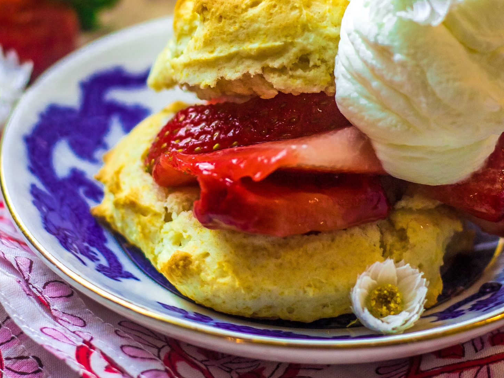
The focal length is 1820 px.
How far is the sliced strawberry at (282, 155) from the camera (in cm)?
33.5
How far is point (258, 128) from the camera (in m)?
0.343
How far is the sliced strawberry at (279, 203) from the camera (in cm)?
33.3
